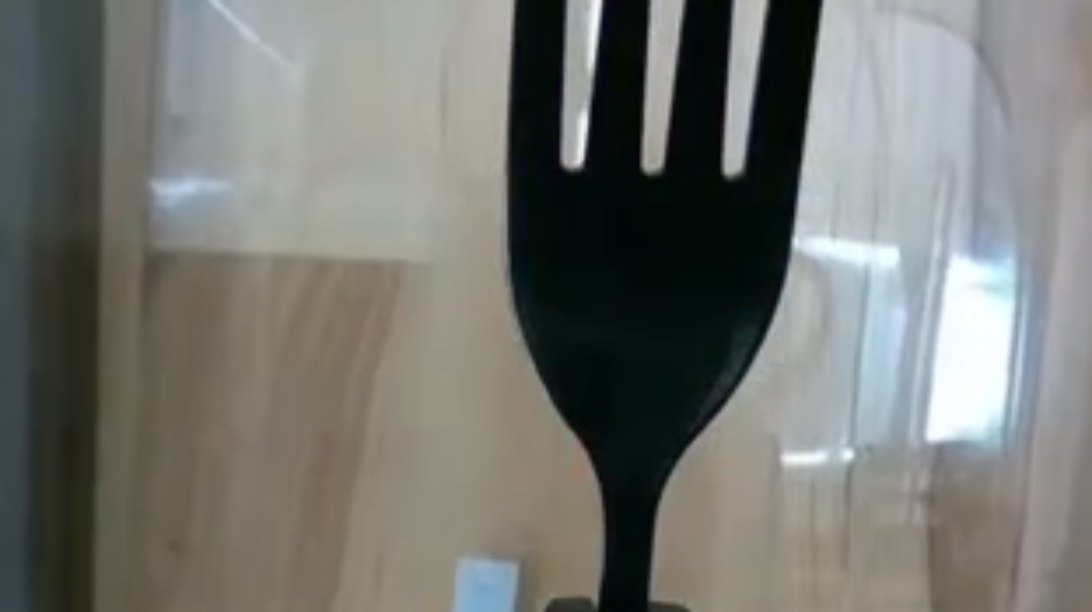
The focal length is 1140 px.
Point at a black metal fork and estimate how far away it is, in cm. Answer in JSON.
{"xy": [642, 250], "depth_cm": 9.4}
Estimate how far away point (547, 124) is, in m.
0.094
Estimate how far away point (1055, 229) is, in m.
0.159
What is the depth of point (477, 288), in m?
0.166
